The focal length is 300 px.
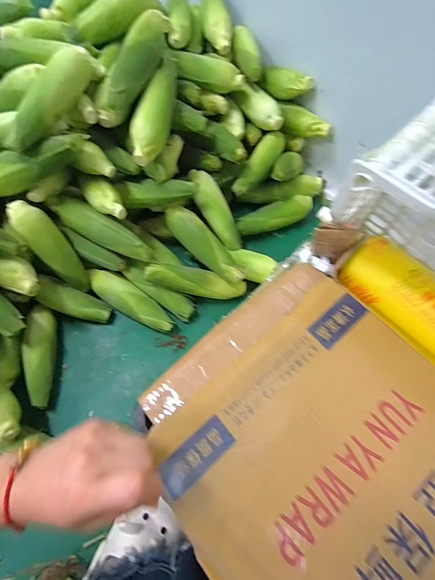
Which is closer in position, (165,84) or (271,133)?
(165,84)

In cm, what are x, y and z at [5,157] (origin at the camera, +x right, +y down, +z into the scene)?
(-38.6, -24.1, 54.3)

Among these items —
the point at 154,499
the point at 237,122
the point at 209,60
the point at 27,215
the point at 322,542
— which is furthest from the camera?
the point at 237,122

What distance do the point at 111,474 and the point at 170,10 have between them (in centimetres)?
89.0

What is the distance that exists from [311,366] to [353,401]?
5.8 cm

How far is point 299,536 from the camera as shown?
0.291m

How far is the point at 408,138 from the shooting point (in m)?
0.317

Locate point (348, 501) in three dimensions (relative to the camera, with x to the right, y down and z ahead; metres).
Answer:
(0.133, 0.215, 0.302)

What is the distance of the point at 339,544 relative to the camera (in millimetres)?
290

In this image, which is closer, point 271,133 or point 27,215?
point 27,215

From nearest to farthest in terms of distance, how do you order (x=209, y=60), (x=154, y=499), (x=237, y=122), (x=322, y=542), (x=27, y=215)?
(x=154, y=499), (x=322, y=542), (x=27, y=215), (x=209, y=60), (x=237, y=122)

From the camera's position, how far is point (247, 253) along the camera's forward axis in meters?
0.701

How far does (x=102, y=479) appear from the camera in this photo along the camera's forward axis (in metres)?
0.215

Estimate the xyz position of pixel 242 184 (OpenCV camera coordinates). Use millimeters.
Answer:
(60, -253, 714)

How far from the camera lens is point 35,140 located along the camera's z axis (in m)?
0.517

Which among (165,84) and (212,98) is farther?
(212,98)

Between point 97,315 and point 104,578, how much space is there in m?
0.447

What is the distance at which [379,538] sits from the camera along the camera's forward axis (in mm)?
289

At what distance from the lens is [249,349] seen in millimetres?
366

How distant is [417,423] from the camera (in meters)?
0.329

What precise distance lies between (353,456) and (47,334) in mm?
623

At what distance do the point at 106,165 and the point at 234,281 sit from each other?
34.6 centimetres

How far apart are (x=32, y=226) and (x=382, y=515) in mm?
691
